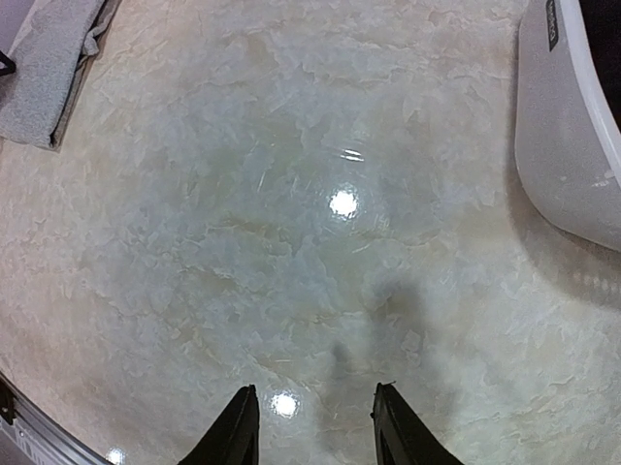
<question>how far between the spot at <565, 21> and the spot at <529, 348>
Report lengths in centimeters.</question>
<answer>24.1 centimeters</answer>
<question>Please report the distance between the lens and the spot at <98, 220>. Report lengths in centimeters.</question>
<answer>29.7 centimeters</answer>
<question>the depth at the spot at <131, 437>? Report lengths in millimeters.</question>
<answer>278 millimeters</answer>
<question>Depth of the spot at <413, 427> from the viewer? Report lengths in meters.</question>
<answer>0.067 meters</answer>
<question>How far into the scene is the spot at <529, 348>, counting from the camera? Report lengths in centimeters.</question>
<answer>22.5 centimeters</answer>
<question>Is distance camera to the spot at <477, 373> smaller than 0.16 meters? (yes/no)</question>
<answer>no</answer>
